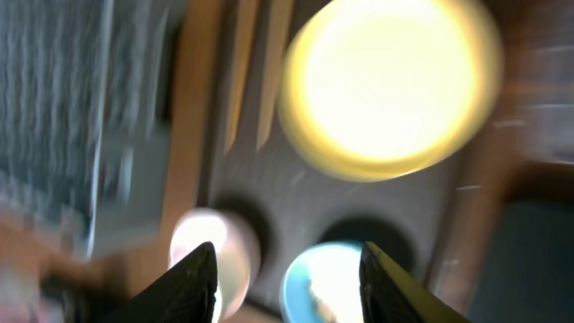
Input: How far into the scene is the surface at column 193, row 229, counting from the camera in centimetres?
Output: 36.5 cm
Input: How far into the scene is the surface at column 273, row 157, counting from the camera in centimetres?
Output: 34.7 cm
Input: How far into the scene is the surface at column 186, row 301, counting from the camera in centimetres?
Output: 7.1 cm
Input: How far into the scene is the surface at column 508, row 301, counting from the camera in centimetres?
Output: 25.5 cm
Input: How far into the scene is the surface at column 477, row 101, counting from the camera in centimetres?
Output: 25.2 cm
